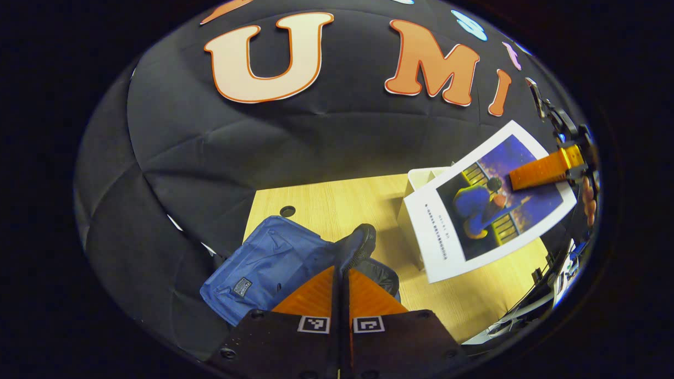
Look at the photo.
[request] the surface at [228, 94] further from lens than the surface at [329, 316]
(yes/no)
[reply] yes
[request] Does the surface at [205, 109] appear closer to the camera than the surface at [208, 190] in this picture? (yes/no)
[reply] yes
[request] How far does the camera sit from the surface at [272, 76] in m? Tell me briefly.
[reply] Somewhere near 0.331 meters.
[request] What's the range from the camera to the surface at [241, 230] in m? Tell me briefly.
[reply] It's 0.678 meters away.
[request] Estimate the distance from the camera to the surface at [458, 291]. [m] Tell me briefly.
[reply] Maybe 0.320 meters.
